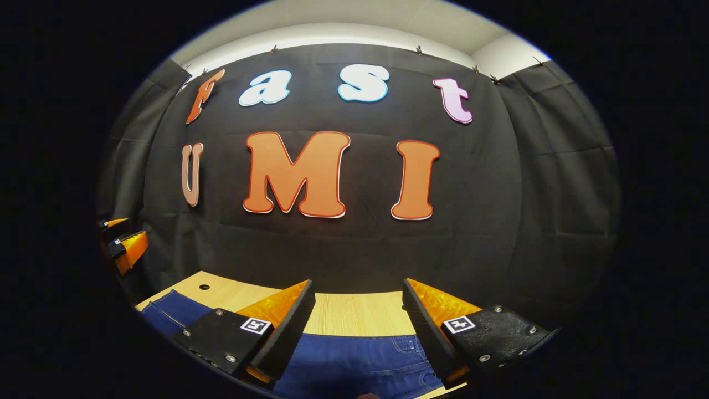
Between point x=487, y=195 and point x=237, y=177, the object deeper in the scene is point x=487, y=195.
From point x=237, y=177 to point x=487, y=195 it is 102.2 cm.
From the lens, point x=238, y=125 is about 50.4 cm away.
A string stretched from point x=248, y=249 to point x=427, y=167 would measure 76.1 cm.
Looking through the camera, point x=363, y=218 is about 59.3 cm away.
